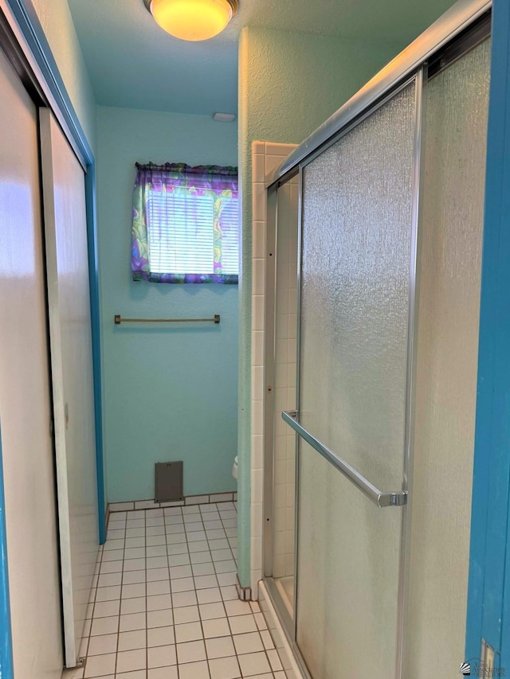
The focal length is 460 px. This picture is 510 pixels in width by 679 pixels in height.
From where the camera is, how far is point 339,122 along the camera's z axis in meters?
1.20

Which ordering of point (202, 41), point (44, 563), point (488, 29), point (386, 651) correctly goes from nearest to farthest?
point (488, 29), point (386, 651), point (44, 563), point (202, 41)

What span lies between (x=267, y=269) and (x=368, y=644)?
1.34 meters

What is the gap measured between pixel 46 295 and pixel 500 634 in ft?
4.71

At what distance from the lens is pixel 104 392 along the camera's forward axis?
2.78 m

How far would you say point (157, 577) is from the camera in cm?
222

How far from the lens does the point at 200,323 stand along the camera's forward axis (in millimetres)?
2891

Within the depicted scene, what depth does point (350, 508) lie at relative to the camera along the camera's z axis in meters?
1.25

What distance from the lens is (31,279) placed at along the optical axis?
131 centimetres

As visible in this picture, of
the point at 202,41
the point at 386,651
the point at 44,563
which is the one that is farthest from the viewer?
the point at 202,41

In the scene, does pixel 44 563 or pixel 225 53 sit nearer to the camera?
pixel 44 563

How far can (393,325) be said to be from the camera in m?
1.02

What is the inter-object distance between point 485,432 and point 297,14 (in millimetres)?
1786

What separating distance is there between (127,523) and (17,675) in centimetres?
178

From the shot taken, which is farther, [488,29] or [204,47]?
[204,47]

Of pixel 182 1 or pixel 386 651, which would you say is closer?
pixel 386 651

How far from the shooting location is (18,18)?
1.01 m

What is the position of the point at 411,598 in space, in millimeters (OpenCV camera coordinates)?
(332, 548, 969)

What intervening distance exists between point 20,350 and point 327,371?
85 cm

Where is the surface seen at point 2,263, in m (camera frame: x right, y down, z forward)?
(-0.57, -0.17, 1.04)

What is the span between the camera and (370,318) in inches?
44.1

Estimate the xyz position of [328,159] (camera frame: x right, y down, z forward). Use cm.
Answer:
(22, -53, 135)

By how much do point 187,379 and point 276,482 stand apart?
1112 mm
